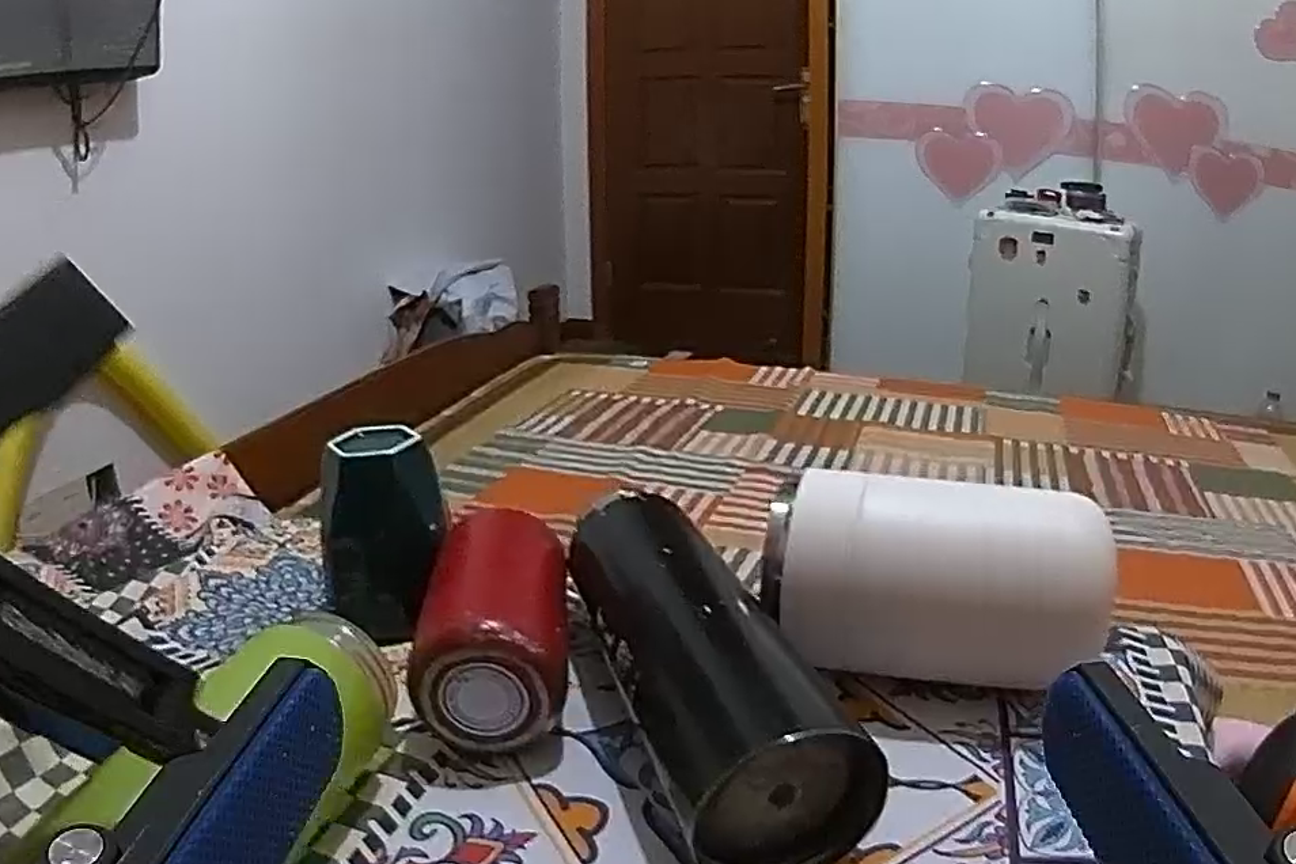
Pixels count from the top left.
how wide the red flask is? [centimetres] Number only. -> 5.5
Say the depth of the red flask. [centimetres] Number only. -> 27.6
